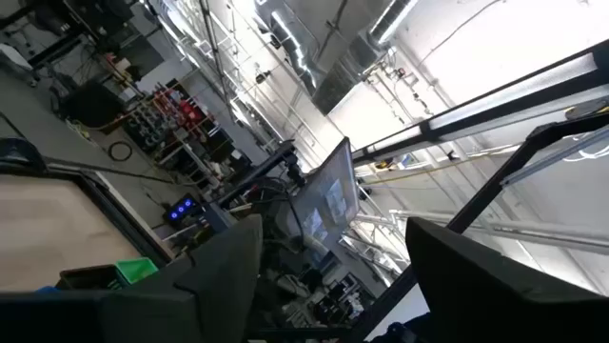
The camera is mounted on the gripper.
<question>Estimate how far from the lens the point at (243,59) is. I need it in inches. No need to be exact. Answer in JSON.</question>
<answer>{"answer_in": 198}</answer>
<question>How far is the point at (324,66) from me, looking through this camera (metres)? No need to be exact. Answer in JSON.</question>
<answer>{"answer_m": 4.15}</answer>
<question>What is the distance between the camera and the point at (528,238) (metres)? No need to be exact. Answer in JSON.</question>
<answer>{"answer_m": 3.26}</answer>
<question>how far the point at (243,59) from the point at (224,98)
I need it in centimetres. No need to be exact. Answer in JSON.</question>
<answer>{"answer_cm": 71}</answer>
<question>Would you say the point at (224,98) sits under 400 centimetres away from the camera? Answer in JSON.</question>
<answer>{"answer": false}</answer>
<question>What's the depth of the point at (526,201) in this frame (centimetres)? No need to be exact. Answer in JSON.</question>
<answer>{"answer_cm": 330}</answer>
